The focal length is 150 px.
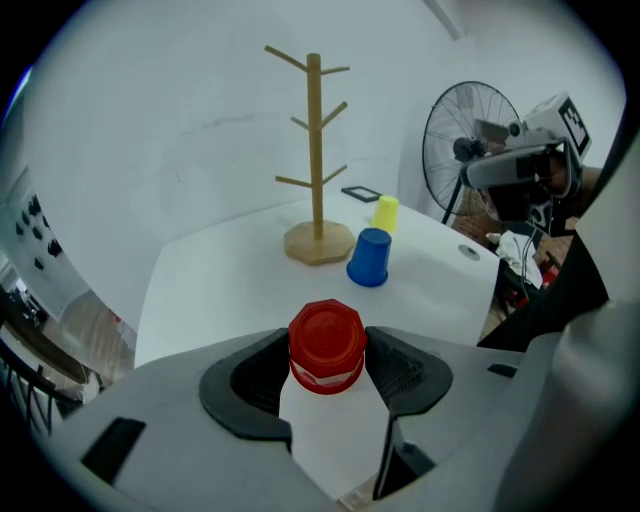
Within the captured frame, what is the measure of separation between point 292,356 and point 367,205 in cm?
52.5

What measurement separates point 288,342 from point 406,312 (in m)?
0.19

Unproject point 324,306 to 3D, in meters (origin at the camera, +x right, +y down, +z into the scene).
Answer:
(0.001, 0.031, 0.090)

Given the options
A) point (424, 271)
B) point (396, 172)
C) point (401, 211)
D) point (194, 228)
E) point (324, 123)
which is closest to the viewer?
point (324, 123)

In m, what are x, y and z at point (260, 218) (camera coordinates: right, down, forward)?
(-0.192, -0.116, 0.434)

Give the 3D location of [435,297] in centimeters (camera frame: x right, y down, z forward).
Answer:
(19.1, 7.0, 21.9)

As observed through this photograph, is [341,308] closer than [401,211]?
Yes

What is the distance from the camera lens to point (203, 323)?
18.4 centimetres

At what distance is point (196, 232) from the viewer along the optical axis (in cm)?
38.6

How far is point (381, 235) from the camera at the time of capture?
219mm

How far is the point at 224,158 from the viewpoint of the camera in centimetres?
33.7

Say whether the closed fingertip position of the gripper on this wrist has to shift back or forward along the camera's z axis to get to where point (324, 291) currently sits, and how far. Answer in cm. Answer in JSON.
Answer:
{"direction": "forward", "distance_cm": 12.7}

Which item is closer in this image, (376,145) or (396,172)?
(376,145)

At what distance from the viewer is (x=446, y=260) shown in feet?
0.95

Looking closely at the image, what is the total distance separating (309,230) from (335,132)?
41.4cm

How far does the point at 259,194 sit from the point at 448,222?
1.93 metres

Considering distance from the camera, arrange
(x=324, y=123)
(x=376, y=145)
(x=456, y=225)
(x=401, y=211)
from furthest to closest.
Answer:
(x=456, y=225) → (x=376, y=145) → (x=401, y=211) → (x=324, y=123)

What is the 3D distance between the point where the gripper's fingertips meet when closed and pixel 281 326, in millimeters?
112

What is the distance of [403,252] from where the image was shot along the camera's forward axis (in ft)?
1.02

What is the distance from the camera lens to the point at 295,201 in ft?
1.75

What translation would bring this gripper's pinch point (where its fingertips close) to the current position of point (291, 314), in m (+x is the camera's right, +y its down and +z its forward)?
(-0.053, 0.030, 0.096)

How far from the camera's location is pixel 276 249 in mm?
320

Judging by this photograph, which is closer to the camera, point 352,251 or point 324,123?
point 324,123

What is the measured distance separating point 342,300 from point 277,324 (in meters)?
0.10

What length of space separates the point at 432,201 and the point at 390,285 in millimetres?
1466

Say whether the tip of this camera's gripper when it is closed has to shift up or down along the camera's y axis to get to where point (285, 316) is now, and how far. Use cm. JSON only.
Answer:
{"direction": "down", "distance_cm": 3.2}

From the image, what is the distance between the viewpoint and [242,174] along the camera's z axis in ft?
1.28
